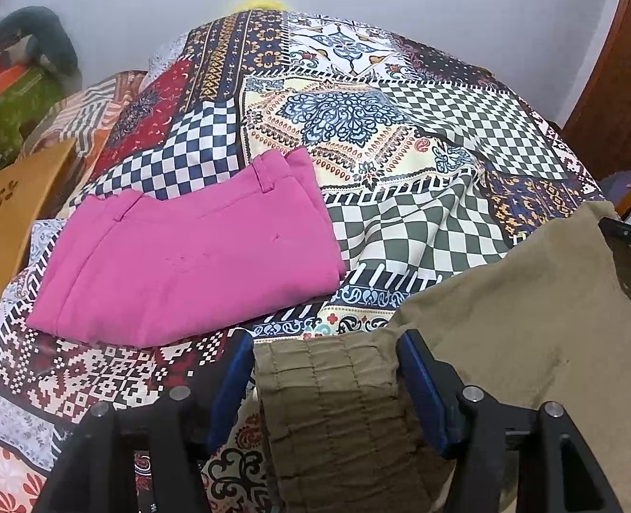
In this image, the depth of the spot at x=299, y=414 is roughly 3.6 in.
In the real scene, the spot at x=209, y=168 and the spot at x=506, y=238 are separated by 10.9 in, point to point.
Between the spot at x=468, y=281 and the spot at x=191, y=118, the more distant from the lens is the spot at x=191, y=118.
